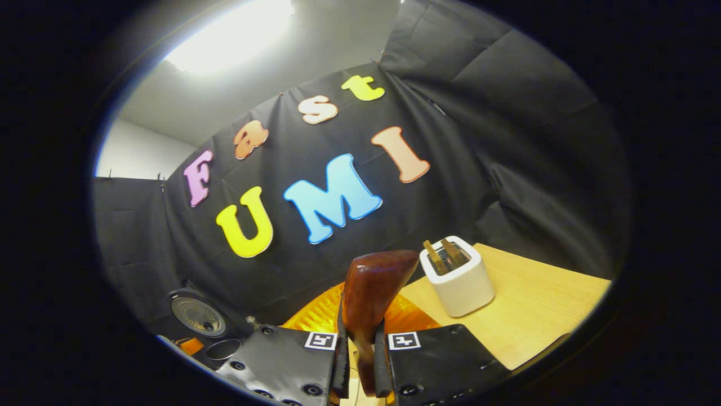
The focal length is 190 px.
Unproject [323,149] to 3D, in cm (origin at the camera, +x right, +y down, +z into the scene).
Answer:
(-17.1, -29.2, 74.8)

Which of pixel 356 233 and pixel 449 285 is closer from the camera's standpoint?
pixel 449 285

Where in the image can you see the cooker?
[200, 325]

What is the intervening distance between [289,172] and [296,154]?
9.7 centimetres

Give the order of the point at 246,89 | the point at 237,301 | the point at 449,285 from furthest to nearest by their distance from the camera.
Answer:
the point at 246,89, the point at 237,301, the point at 449,285

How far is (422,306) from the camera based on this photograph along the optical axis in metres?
0.422

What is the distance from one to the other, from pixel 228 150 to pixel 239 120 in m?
0.242

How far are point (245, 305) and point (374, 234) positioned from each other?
0.764 m

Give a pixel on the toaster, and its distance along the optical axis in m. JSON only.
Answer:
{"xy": [458, 276], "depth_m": 0.281}

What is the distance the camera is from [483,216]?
690mm

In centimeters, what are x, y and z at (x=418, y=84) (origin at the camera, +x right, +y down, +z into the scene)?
(31.1, -76.5, 73.2)

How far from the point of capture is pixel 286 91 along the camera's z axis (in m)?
0.819

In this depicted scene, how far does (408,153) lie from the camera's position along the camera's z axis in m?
0.745

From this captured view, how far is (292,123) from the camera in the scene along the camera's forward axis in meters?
0.764

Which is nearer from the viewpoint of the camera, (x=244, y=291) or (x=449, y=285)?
(x=449, y=285)

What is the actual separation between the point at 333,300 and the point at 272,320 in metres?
0.882

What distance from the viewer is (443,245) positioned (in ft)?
1.305

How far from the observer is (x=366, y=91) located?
82.4cm

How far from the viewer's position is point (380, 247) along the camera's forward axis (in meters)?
0.690
